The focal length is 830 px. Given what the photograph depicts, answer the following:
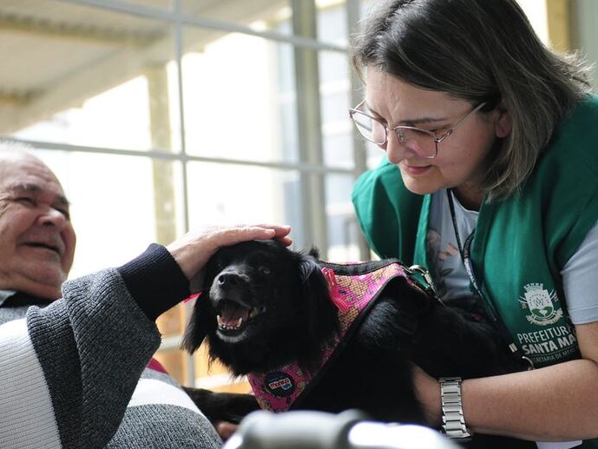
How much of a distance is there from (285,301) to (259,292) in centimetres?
7

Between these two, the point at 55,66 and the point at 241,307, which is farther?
the point at 55,66

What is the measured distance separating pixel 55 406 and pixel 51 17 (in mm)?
1635

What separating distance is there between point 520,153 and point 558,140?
7 centimetres

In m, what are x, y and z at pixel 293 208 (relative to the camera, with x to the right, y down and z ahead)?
(-0.02, -0.06, 2.99)

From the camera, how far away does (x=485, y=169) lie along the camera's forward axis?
1265 millimetres

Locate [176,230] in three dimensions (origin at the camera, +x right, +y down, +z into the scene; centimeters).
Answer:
(-39, 2, 263)

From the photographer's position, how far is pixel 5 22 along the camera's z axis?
2334 mm

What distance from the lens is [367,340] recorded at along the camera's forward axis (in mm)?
1274

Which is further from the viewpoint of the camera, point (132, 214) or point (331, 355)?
point (132, 214)

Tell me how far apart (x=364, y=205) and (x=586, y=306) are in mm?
504

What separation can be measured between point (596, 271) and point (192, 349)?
2.23 feet

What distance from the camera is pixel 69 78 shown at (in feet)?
8.24

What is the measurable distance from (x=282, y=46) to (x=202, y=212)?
27.8 inches

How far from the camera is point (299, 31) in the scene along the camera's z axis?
3027 mm

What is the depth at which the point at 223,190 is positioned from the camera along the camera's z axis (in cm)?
275

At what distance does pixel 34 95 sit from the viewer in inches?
95.2

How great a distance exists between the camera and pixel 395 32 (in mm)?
1191

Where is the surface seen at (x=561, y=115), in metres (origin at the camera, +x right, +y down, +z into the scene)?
(0.38, -0.16, 1.22)

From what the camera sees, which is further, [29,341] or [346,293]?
[346,293]

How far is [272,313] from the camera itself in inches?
51.2

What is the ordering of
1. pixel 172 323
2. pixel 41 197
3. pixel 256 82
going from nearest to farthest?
pixel 41 197
pixel 172 323
pixel 256 82

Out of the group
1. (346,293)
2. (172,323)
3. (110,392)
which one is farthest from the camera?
(172,323)
